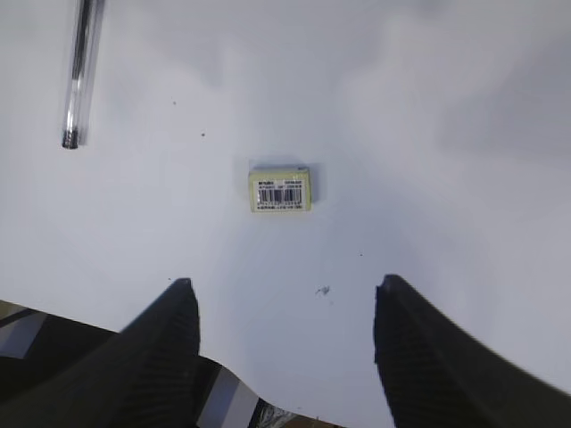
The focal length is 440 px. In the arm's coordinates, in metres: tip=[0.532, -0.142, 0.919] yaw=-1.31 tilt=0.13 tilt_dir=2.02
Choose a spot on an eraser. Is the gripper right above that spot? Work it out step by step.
Eraser: at (281, 191)
Going straight down, the gripper lands at: (307, 144)
Error right in the image ~ -0.013 m
Error up in the image ~ -0.021 m
Image right, in the arm's axes = (cos(yaw), sin(yaw)) = (cos(-1.31), sin(-1.31)) = (0.258, -0.966)
Image up, in the arm's axes = (-sin(yaw), cos(yaw)) = (0.966, 0.258)
Move = error right * image right + error up * image up = -0.013 * (0.258, -0.966) + (-0.021) * (0.966, 0.258) = (-0.024, 0.007) m
Target = tip + move = (0.532, -0.142) + (-0.024, 0.007) = (0.508, -0.135) m
Length of the move = sqrt((-0.024)**2 + 0.007**2) = 0.025 m
Lined up (within 0.02 m)? 0.025 >= 0.02, so no
